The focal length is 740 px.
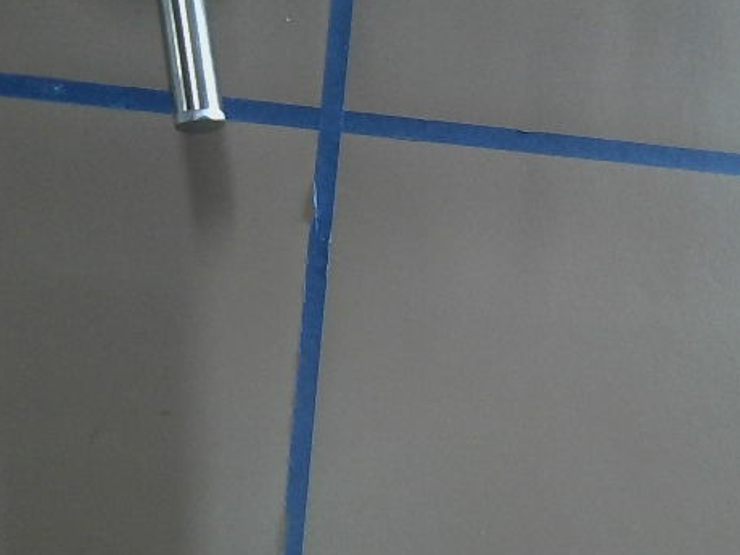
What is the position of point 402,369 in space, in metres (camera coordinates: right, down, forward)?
(0.015, 0.043, 0.343)

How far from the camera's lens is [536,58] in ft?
1.12

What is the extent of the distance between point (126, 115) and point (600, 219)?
219mm

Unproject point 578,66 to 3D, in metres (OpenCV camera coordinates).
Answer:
(0.096, -0.097, 0.341)

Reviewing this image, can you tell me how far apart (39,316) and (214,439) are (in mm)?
94

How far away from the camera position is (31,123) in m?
0.33

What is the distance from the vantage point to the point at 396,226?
1.116ft

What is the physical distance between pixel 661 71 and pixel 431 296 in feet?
0.49

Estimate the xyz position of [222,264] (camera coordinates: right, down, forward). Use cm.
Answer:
(-6.6, -0.6, 33.7)

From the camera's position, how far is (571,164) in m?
0.34

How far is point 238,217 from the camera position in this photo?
336 mm

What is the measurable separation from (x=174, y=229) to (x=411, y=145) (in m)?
0.11

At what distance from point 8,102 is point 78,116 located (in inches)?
1.15

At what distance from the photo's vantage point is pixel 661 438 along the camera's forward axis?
35.1 cm

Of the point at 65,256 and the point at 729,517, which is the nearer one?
the point at 65,256

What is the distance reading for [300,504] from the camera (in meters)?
0.34

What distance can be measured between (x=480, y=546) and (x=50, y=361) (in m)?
0.21

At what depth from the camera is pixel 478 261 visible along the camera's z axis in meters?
0.34

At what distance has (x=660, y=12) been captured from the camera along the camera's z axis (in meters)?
0.34
